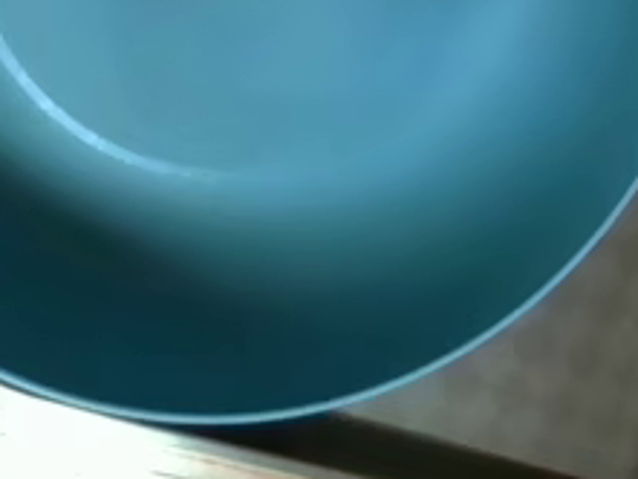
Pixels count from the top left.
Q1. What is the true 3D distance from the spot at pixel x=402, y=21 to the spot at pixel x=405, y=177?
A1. That's roughly 3.8 cm.

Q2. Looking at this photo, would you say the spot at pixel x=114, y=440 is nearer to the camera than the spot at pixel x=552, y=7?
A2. No.

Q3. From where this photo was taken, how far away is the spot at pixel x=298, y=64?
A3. Depth: 23.1 cm.

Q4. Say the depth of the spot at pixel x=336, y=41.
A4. Depth: 23.2 cm.

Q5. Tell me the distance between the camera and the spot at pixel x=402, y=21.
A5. Close to 23.3 cm.

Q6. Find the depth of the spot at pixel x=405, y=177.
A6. Approximately 23.8 cm.

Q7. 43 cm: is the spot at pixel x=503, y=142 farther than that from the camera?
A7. No.

